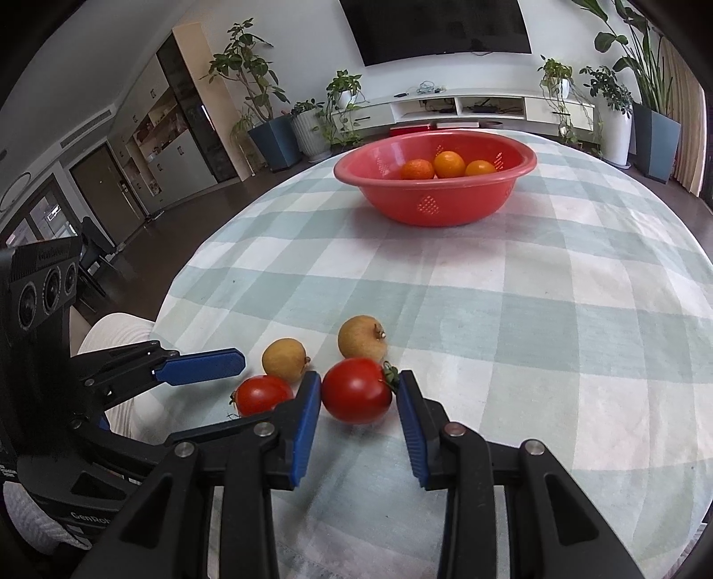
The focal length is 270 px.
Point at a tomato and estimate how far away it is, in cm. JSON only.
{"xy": [355, 390], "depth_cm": 11.0}
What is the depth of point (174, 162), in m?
2.889
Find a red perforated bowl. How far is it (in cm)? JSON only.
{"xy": [464, 200], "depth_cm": 18.2}
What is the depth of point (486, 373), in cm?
13.2
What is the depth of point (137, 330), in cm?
24.3
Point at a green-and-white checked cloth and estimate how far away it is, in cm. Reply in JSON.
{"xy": [558, 320], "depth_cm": 13.5}
